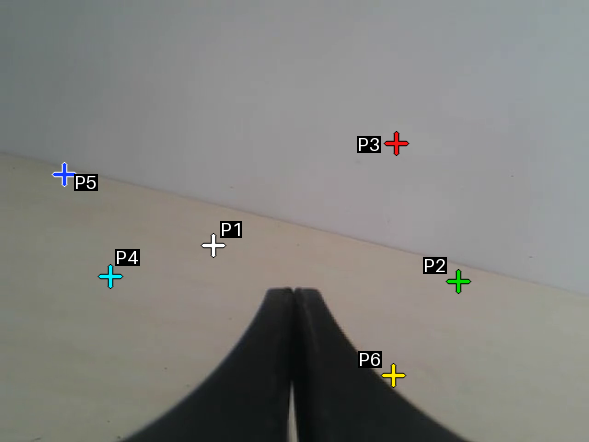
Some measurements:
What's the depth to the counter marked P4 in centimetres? The counter marked P4 sits about 47.5 cm away.
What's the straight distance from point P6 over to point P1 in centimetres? Roughly 27.0 cm in a straight line.
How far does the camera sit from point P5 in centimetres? Maybe 65.4 cm.
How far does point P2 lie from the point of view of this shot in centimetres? Its depth is about 69.2 cm.
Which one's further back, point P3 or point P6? Point P3 is the farther one.
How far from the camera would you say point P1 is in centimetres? 58.8 cm, roughly.
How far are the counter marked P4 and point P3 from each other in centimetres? ~41.8 cm
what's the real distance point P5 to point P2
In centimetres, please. Approximately 60.1 cm.
